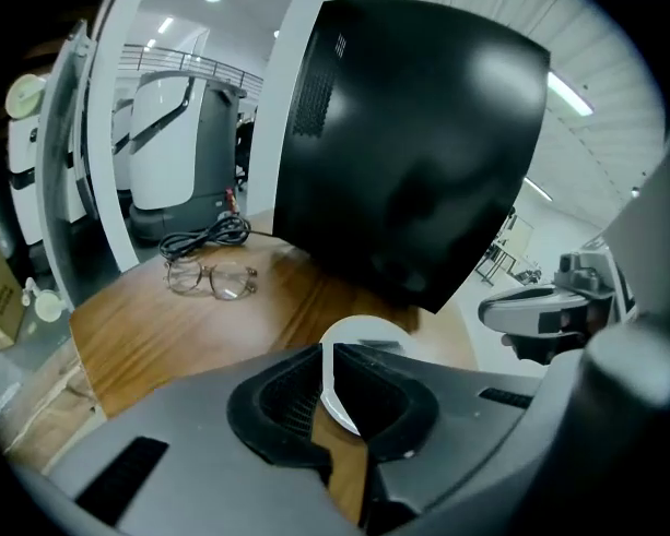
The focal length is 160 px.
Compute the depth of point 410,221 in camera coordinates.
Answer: 270 millimetres
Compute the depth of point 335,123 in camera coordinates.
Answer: 235 millimetres
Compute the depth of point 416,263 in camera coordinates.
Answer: 301 millimetres
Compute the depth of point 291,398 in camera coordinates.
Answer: 71 millimetres
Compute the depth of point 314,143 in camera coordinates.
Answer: 265 millimetres
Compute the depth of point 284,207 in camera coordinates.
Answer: 353 millimetres
